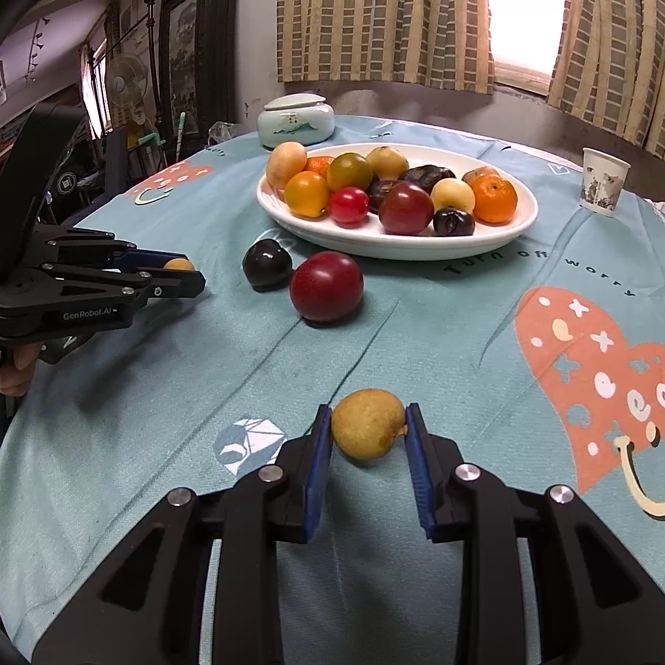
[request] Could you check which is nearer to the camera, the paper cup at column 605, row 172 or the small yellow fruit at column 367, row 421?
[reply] The small yellow fruit
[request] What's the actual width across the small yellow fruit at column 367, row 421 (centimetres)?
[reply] 2.8 cm
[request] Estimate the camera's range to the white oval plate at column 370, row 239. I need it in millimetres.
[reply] 176 mm
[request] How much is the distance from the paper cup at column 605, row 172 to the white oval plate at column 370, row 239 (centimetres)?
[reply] 34.9 cm
